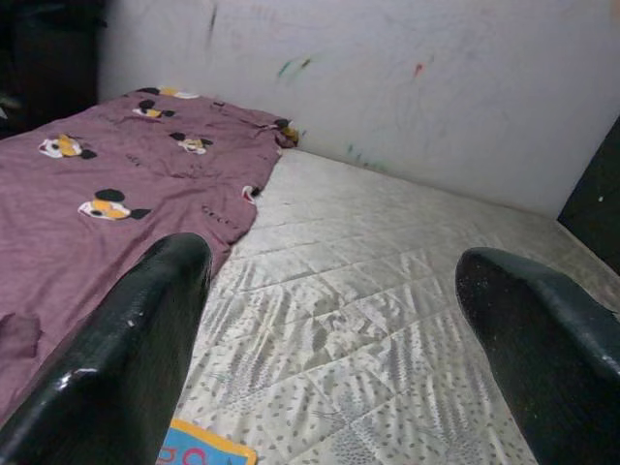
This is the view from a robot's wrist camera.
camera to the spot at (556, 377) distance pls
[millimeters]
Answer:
65 mm, roughly.
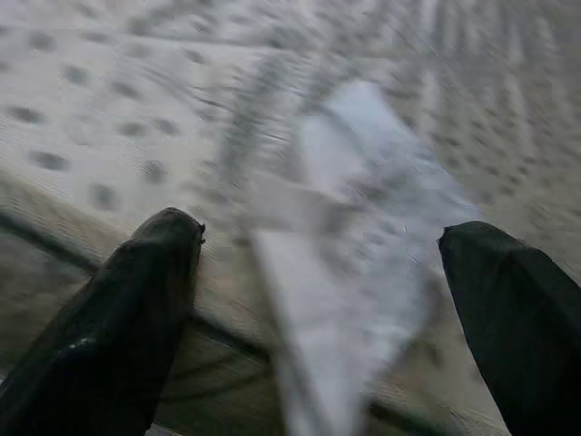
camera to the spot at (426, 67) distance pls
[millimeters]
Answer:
233 mm, roughly.
